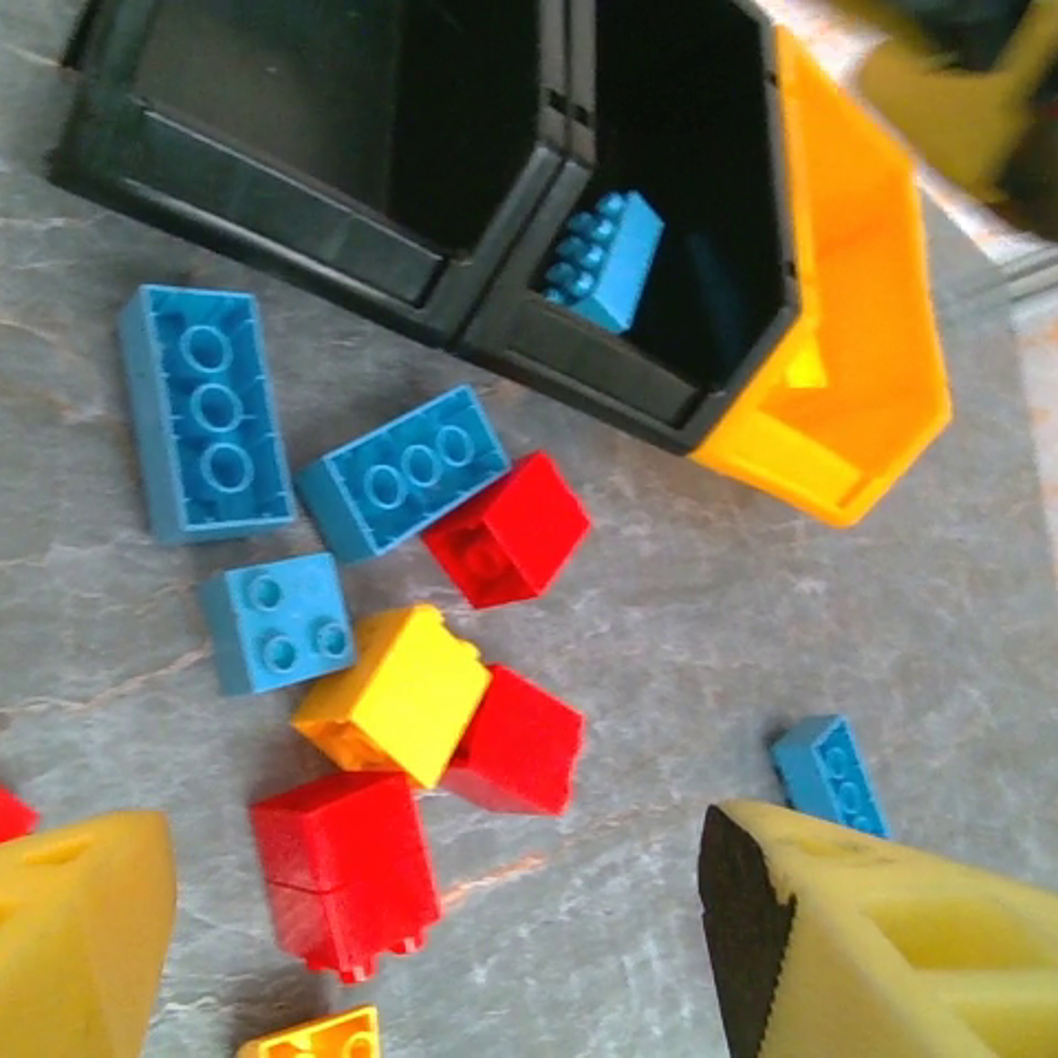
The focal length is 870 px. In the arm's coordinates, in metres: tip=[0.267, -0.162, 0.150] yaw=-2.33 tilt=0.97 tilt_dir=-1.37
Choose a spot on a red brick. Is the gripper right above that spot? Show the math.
Red brick: pixel (344, 871)
Spot straight below the gripper: (45, 822)
Error right in the image ~ 0.061 m
Error up in the image ~ -0.011 m
Image right, in the arm's axes = (cos(yaw), sin(yaw)) = (cos(-2.33), sin(-2.33)) = (-0.688, -0.725)
Image up, in the arm's axes = (-sin(yaw), cos(yaw)) = (0.725, -0.688)
Move = error right * image right + error up * image up = 0.061 * (-0.688, -0.725) + (-0.011) * (0.725, -0.688) = (-0.050, -0.037) m
Goal = tip + move = (0.267, -0.162) + (-0.050, -0.037) = (0.217, -0.199) m
Length of the move = sqrt((-0.050)**2 + (-0.037)**2) = 0.062 m
Lined up (within 0.02 m)? 0.062 >= 0.02, so no
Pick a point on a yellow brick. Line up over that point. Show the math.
Yellow brick: pixel (393, 695)
Spot straight below the gripper: (45, 822)
Error right in the image ~ 0.074 m
Error up in the image ~ 0.031 m
Image right, in the arm's axes = (cos(yaw), sin(yaw)) = (cos(-2.33), sin(-2.33)) = (-0.688, -0.725)
Image up, in the arm's axes = (-sin(yaw), cos(yaw)) = (0.725, -0.688)
Move = error right * image right + error up * image up = 0.074 * (-0.688, -0.725) + 0.031 * (0.725, -0.688) = (-0.028, -0.075) m
Goal = tip + move = (0.267, -0.162) + (-0.028, -0.075) = (0.239, -0.237) m
Length of the move = sqrt((-0.028)**2 + (-0.075)**2) = 0.080 m
Lined up to begin with (within 0.02 m)? 0.080 >= 0.02, so no
